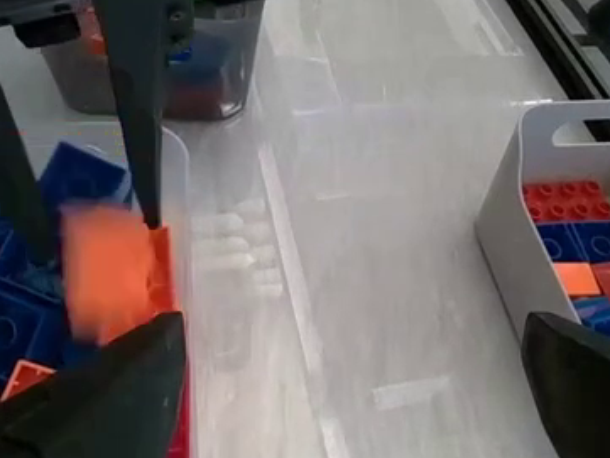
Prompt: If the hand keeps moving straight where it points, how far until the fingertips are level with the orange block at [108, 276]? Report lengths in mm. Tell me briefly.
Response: It's 64 millimetres.

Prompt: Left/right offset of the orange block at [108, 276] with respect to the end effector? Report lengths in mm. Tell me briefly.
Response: Estimate: 71 millimetres to the left.

